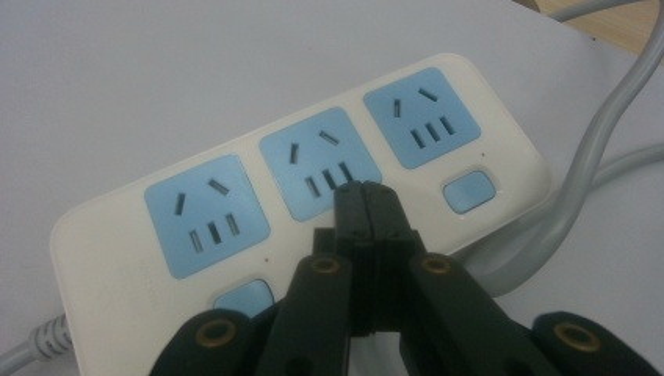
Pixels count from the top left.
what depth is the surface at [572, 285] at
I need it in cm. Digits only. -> 13.7
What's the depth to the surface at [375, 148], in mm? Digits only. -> 121
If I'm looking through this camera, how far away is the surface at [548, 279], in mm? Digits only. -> 138
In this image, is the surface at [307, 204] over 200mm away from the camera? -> no
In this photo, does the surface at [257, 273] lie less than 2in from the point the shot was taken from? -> no
